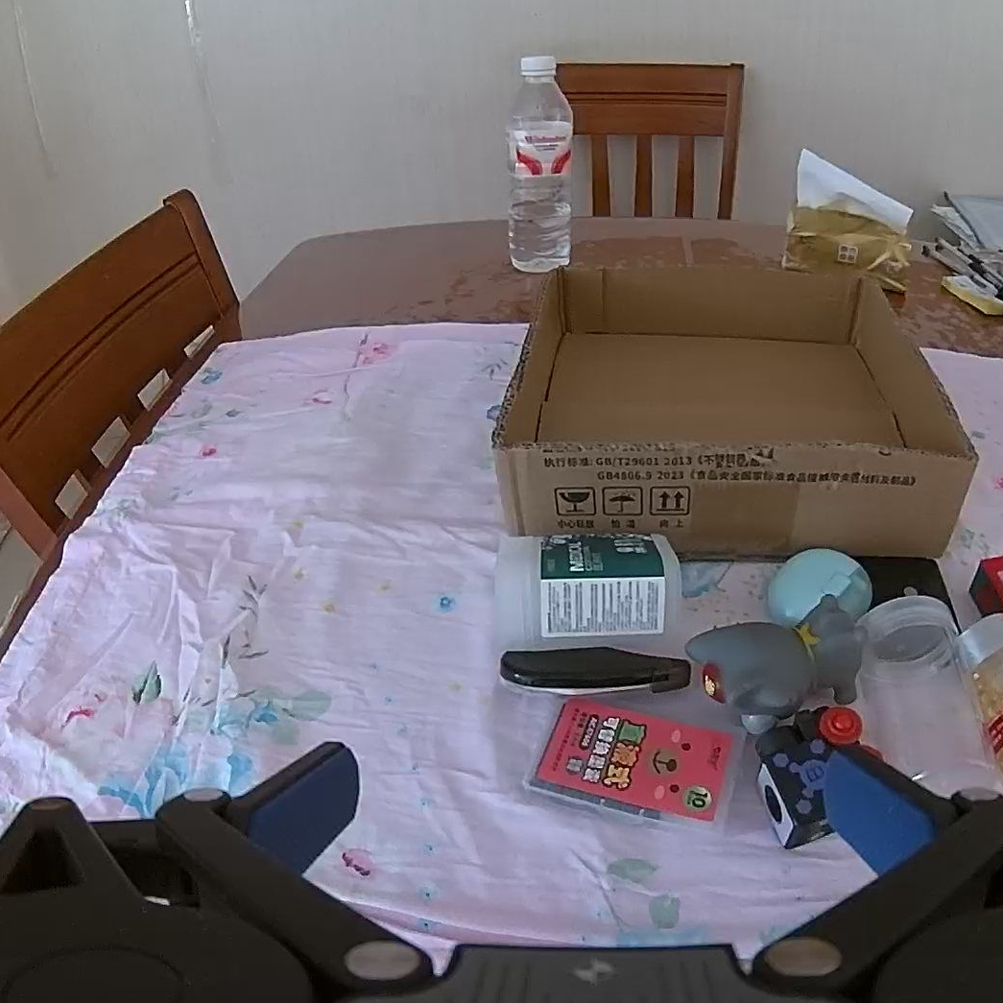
I'm curious how long the red card pack located at (651, 765) is.
about 8.0 cm
In three-dimensional space, how far apart are the red card pack located at (651, 765) and the cardboard box located at (726, 410)?
about 26.3 cm
Who's closer to the camera, the red card pack located at (651, 765) or the cardboard box located at (726, 410)?
the red card pack
